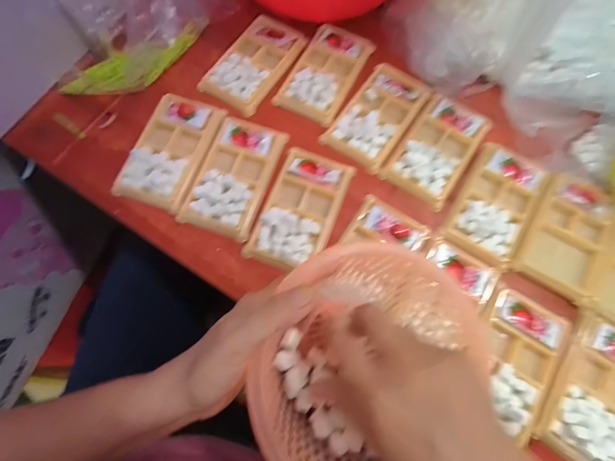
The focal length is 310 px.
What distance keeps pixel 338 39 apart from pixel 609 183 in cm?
35.6

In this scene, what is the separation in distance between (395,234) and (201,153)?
0.23m

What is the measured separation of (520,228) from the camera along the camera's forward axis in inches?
13.45

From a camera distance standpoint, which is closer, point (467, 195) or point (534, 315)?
point (534, 315)

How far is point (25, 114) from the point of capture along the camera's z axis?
36.0 cm

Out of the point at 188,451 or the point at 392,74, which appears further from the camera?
the point at 392,74

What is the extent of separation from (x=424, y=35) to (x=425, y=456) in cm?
43.3

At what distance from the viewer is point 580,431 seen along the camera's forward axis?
0.903 feet

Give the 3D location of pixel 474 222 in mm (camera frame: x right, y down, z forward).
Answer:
(181, -9, 337)

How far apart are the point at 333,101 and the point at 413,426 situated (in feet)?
1.11

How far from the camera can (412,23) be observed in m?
0.39

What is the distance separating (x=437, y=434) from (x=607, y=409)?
0.25m

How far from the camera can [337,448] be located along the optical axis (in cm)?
22.8

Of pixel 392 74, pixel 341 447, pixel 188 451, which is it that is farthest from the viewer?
pixel 392 74

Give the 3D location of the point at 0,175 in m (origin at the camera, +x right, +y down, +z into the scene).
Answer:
(-0.382, -0.069, 0.386)

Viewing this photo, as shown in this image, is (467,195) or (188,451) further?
(467,195)

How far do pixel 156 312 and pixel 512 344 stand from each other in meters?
0.46

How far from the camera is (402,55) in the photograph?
39.3cm

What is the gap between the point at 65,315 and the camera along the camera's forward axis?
1.947 feet

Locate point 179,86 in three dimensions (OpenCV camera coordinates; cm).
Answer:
(-16.7, -18.7, 40.4)

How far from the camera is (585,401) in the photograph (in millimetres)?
287

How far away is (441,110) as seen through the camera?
378 millimetres

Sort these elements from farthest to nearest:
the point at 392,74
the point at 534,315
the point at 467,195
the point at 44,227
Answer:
the point at 44,227 → the point at 392,74 → the point at 467,195 → the point at 534,315
